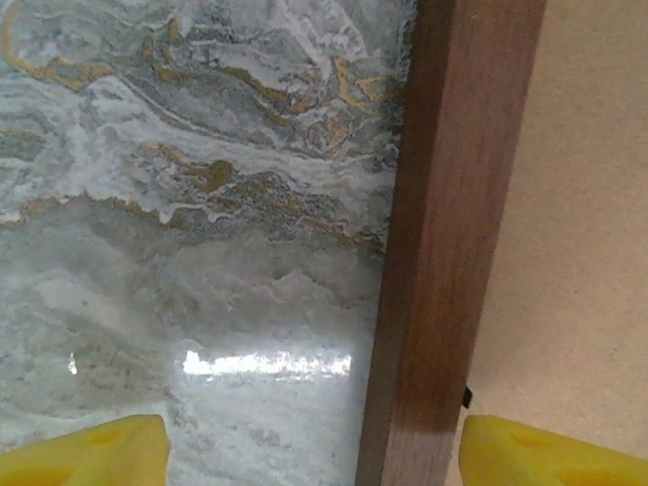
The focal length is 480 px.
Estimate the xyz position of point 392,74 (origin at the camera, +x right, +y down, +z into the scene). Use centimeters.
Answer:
(1.2, -3.1, 8.9)

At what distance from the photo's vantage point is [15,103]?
7.8 centimetres

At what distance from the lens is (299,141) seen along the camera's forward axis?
0.293 ft

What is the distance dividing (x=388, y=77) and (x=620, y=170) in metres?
0.055

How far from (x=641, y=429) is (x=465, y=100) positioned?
4.26 inches

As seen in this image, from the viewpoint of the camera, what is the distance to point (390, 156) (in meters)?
0.093

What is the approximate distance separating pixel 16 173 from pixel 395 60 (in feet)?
0.231

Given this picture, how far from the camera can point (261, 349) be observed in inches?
3.97

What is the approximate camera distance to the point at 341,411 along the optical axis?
10.9 centimetres

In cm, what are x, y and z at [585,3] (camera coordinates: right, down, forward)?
(4.8, -4.4, 9.1)

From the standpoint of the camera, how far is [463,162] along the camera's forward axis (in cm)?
8.0

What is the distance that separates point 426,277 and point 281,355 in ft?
0.121

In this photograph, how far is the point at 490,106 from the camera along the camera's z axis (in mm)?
78

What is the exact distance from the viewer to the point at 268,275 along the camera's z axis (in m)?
0.096

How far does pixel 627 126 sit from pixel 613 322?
0.151ft

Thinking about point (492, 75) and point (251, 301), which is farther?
point (251, 301)

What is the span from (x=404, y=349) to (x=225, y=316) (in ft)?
0.119

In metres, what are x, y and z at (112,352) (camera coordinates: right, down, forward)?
(-0.043, 0.022, 0.095)

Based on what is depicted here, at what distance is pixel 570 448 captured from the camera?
7.4 centimetres
